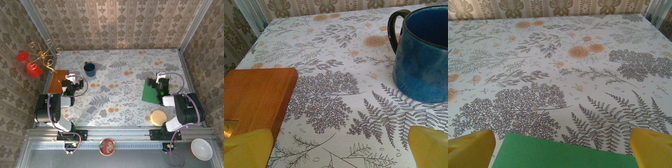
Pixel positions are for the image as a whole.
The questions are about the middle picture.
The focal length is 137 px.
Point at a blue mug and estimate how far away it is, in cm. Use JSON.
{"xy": [423, 56], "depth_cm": 12.7}
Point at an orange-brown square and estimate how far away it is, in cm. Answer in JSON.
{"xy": [256, 96], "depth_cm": 19.3}
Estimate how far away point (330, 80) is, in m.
0.22
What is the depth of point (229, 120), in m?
0.17
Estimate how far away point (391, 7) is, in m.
0.36
